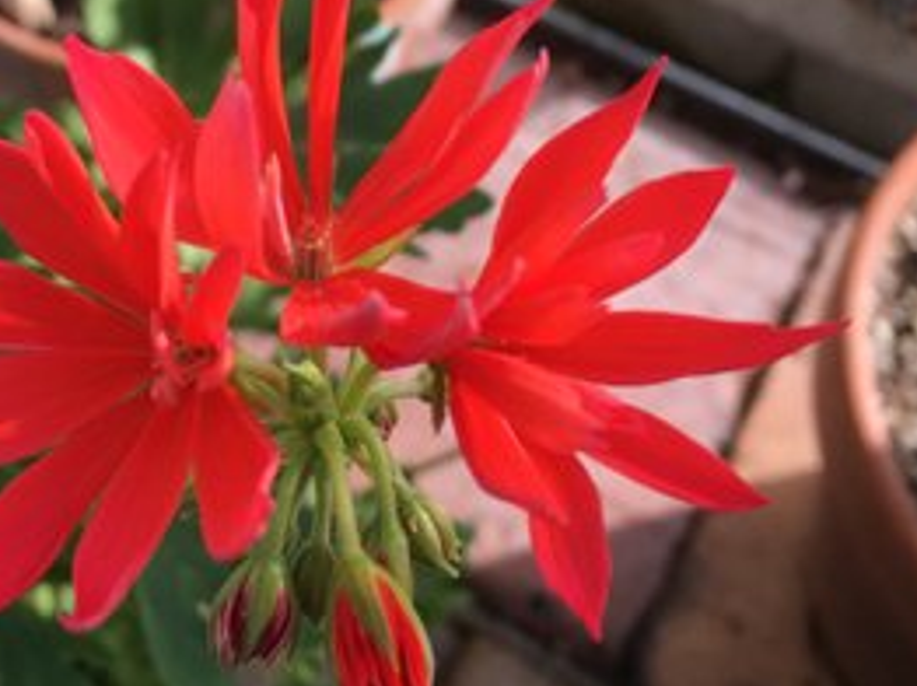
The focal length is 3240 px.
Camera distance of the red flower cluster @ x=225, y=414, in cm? It's about 32.8 centimeters away.
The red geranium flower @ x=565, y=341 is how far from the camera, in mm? Around 328 millimeters.
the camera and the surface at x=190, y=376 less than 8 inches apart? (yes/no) no
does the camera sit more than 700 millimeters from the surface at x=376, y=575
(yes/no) no
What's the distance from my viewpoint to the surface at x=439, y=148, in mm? I'd say 340 millimeters.
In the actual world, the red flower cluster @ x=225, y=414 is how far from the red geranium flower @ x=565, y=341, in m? I get 0.035 meters.
